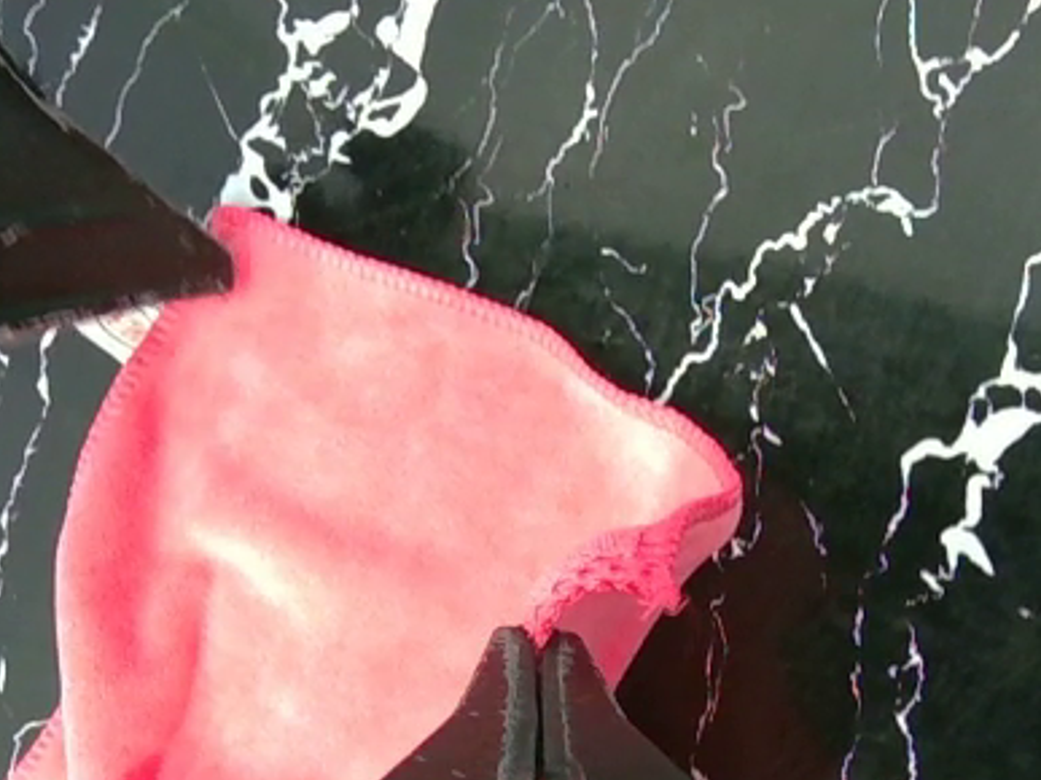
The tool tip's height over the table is 0.116 m.
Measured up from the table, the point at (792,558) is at 0.000 m.
